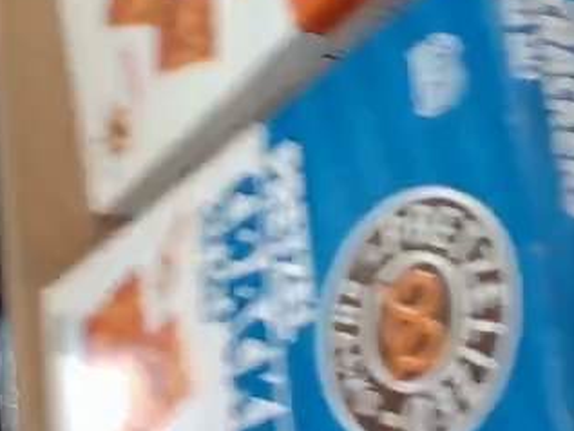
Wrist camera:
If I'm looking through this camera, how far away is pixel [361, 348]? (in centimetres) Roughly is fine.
24 centimetres, roughly.
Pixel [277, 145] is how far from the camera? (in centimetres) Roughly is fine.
The depth is 28 centimetres.
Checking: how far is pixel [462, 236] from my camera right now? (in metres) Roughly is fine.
I'd say 0.22 metres.
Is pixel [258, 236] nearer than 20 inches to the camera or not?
yes
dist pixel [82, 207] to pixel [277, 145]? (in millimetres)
Looks like 151 millimetres.
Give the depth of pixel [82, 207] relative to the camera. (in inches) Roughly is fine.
Around 16 inches.
